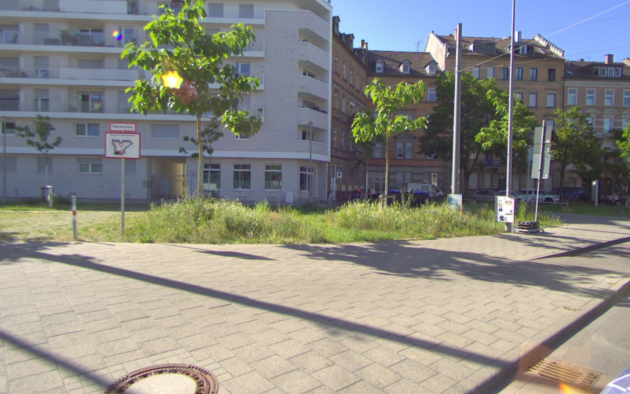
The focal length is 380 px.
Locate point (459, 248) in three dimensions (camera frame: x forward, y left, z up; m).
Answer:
(9.10, -3.44, -1.19)

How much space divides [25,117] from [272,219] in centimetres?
3287

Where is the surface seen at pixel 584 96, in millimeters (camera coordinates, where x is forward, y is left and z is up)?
(50814, -35809, 12879)

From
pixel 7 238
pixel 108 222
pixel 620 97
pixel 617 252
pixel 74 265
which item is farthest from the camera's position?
pixel 620 97

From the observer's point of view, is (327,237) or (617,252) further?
(617,252)

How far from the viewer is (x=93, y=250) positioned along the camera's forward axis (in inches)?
286

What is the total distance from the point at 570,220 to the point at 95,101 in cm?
3563

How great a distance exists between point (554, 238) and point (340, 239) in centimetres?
707

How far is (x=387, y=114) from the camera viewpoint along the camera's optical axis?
13551 millimetres

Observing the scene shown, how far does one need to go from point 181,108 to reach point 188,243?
4.75 metres

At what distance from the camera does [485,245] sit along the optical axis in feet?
32.1

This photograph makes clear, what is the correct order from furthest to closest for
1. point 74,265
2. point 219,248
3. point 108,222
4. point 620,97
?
point 620,97
point 108,222
point 219,248
point 74,265

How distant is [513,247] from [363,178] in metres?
39.2

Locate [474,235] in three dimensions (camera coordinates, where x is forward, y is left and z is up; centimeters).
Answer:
(1151, -479, -112)

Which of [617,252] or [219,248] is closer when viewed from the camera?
[219,248]

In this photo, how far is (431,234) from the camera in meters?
11.0

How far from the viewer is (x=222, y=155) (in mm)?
33801

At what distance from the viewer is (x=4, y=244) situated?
7.65 metres

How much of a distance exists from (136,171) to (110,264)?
1217 inches

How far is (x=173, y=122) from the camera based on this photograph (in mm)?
33707

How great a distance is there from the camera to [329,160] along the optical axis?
37.9 metres

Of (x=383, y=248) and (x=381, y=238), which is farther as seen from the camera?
(x=381, y=238)

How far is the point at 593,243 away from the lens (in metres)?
11.2
